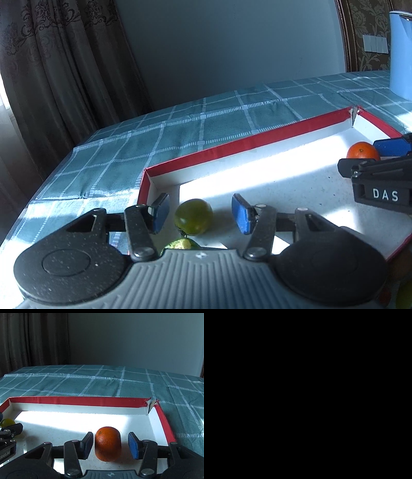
**Estimate the true distance between the surface at (x=114, y=315) and the surface at (x=163, y=366). Reply in plain English.**
The distance is about 58.3 cm.

**Which is farther from the spot the photo was taken from, the tablecloth at (x=95, y=383) or the orange fruit at (x=108, y=443)? Reply in plain English.**
The tablecloth is more distant.

**What's the camera depth reading for the surface at (x=7, y=424)? Reply in plain English.**
It's roughly 17.6 cm from the lens.

**Out of the surface at (x=114, y=315) and the surface at (x=70, y=313), which one is the farther away? Reply in plain English.**
The surface at (x=70, y=313), it's more distant.

**How far does the orange fruit at (x=108, y=443) sit from the surface at (x=7, y=424)? Reply in plain English.**
~18.5 cm

